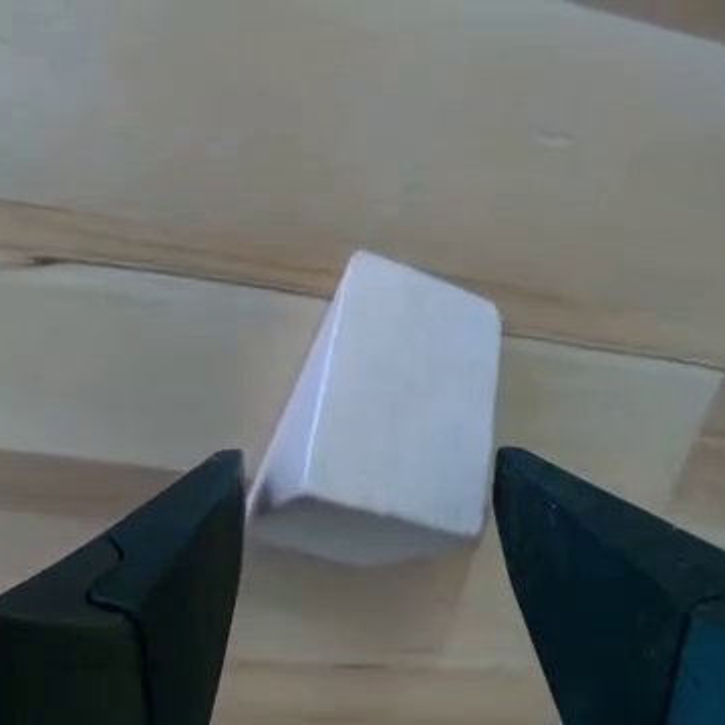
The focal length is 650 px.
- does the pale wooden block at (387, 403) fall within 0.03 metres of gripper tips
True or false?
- True.
